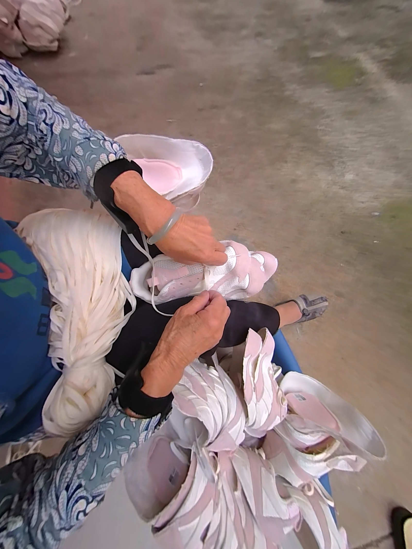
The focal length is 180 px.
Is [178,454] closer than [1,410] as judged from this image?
No

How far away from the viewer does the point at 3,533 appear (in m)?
0.15

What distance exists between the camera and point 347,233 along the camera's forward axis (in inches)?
31.02

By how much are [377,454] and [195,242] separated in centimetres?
47.5

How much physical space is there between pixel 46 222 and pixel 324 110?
1434mm

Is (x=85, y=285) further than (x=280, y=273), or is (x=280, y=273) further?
(x=280, y=273)

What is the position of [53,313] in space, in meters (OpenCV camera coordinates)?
(-0.228, 0.058, 0.264)

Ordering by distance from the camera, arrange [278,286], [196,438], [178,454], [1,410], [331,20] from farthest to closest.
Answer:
[331,20], [278,286], [178,454], [196,438], [1,410]

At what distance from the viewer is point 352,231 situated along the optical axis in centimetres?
79.0

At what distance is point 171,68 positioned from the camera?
1.07 metres

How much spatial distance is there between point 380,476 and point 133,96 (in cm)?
211.7

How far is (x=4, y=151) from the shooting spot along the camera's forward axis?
21.4 centimetres

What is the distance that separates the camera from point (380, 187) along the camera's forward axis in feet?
2.79

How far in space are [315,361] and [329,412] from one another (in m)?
0.26

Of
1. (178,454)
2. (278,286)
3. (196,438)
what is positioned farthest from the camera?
(278,286)

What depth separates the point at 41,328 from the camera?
25.0cm

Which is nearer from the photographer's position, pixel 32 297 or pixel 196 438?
pixel 32 297

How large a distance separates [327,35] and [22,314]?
7.469 feet

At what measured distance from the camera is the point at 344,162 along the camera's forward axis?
0.89m

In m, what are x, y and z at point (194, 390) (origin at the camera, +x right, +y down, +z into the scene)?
(-0.022, 0.218, 0.331)

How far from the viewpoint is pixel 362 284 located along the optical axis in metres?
0.72

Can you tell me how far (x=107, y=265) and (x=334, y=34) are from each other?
2.18m

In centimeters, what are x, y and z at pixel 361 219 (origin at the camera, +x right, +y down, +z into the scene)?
(71.3, -25.3, 81.0)
